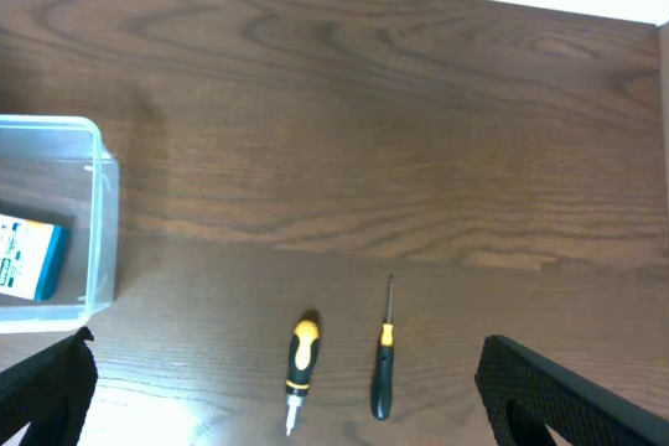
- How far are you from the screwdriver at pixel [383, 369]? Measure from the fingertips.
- roughly 37.5 centimetres
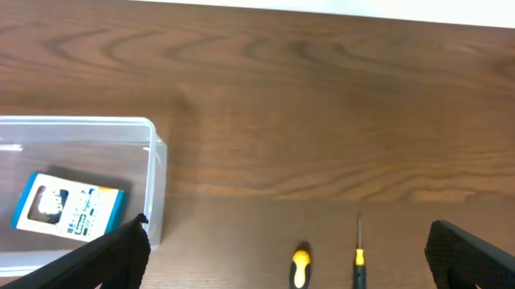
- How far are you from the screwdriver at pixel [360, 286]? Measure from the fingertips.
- roughly 39.5 centimetres
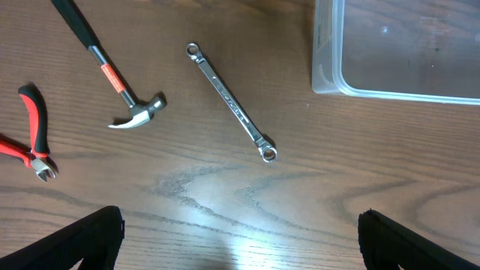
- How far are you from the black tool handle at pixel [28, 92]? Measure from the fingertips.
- roughly 31.1 centimetres
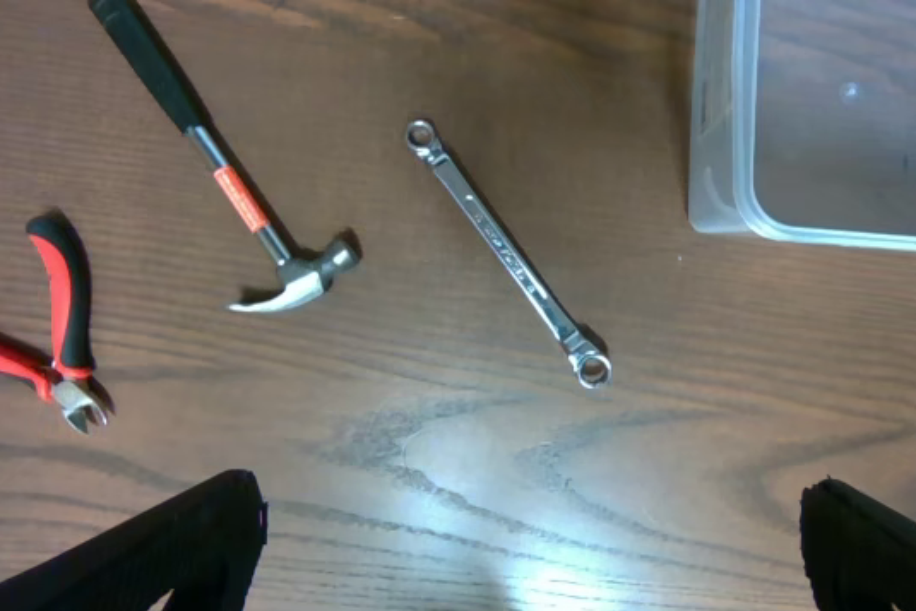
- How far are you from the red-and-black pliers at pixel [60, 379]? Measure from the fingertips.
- roughly 30.5 centimetres
